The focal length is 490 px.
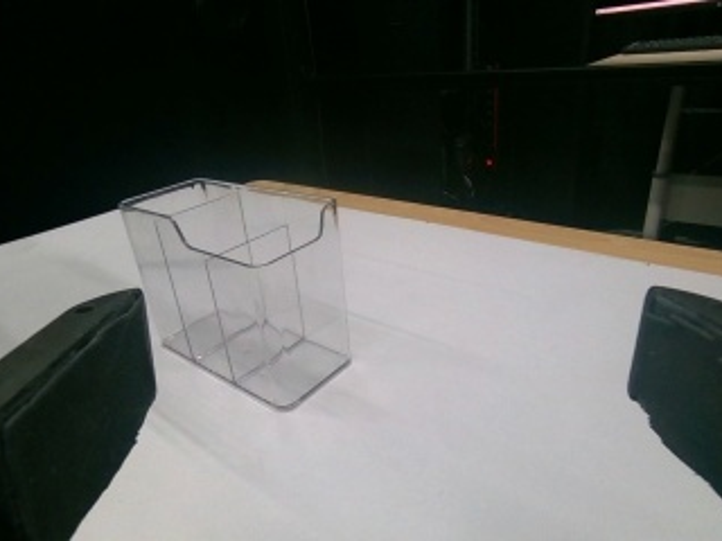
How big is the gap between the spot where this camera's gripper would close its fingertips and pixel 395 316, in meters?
0.233

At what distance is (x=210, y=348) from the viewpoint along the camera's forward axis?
0.284 meters

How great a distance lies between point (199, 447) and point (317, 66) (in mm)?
1556

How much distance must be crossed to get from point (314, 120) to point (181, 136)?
0.476m

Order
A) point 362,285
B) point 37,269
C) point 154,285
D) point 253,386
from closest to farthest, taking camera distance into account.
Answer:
point 253,386 < point 154,285 < point 362,285 < point 37,269

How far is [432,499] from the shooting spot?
0.208 m

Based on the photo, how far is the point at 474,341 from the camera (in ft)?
1.020

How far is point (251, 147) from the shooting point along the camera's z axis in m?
1.571

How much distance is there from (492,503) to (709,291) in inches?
9.70

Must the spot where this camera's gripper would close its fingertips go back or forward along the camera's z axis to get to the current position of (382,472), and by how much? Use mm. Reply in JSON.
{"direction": "forward", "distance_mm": 110}

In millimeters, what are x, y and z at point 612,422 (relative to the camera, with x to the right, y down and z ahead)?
(122, 74, 242)

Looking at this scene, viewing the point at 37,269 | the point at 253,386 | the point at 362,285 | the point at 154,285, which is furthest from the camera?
the point at 37,269

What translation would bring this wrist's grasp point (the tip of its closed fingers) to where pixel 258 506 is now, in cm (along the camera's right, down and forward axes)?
(-4.9, 9.5, 9.7)

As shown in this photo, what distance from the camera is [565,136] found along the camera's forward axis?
166.2 centimetres

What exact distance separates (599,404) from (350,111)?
1.576 meters

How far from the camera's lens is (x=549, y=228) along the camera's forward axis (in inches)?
20.54

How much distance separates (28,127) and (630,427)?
3.984 feet

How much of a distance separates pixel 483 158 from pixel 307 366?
2.040 m

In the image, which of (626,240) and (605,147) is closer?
(626,240)

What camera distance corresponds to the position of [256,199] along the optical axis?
300 mm

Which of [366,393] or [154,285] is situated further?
[154,285]

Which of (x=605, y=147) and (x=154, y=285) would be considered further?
(x=605, y=147)

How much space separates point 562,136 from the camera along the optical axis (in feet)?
5.499

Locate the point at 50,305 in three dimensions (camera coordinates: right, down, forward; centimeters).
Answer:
(-26.2, 3.0, 40.3)

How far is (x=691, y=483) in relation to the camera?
208 mm

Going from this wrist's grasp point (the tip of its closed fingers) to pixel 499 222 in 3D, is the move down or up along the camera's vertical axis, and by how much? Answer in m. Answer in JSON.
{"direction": "up", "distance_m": 0.061}

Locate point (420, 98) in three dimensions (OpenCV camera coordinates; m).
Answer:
(0.197, -0.572, 1.630)
